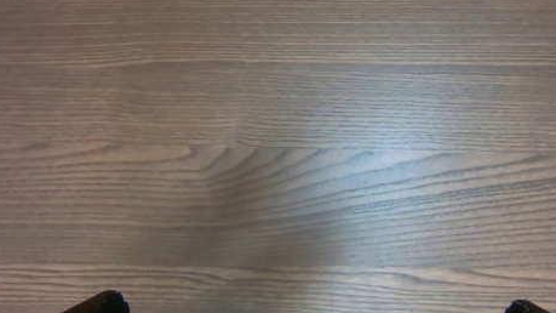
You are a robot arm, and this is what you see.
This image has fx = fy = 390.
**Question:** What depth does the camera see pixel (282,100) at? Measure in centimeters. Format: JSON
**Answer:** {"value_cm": 41.3}

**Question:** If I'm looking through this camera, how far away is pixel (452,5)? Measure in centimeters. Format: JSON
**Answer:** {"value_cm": 40.8}

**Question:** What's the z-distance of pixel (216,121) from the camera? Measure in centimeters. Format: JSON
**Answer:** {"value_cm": 41.7}

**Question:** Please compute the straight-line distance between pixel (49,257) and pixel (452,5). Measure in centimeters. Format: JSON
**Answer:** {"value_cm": 49.3}

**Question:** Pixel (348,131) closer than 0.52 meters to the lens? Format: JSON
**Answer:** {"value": true}

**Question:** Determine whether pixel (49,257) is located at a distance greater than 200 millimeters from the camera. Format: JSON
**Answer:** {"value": true}

